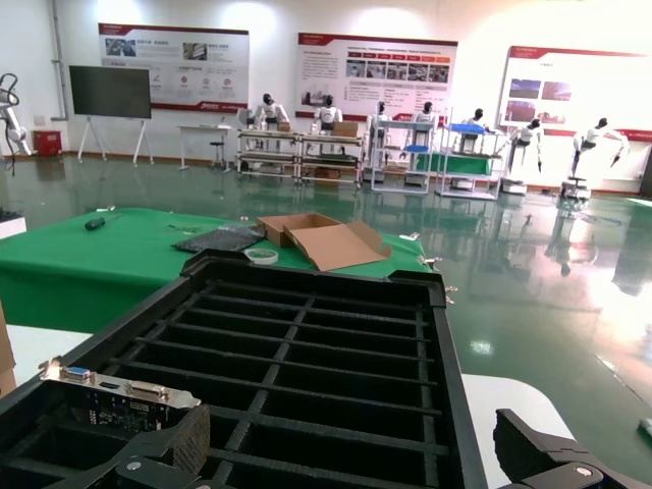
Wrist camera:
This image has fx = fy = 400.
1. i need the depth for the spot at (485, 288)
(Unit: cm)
355cm
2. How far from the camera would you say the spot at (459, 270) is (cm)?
393cm
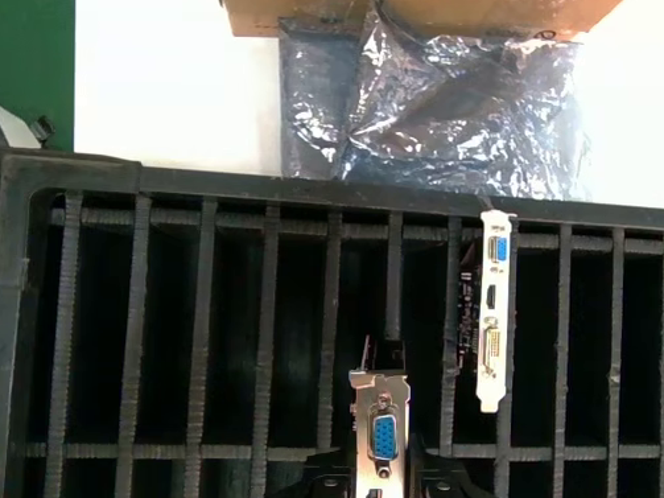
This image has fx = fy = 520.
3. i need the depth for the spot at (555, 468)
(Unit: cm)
33cm
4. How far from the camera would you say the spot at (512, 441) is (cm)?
34cm
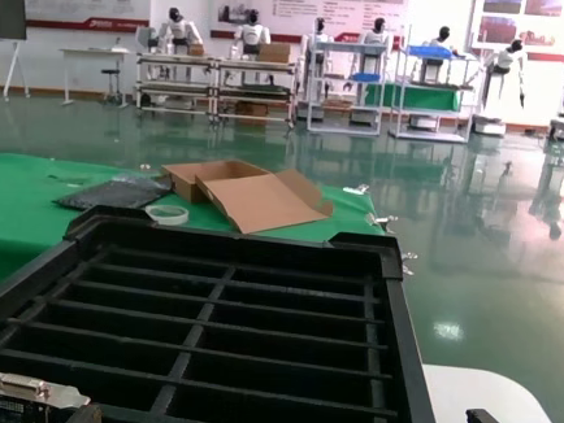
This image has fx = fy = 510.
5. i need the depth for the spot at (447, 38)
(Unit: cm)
736cm
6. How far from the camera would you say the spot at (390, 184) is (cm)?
500cm
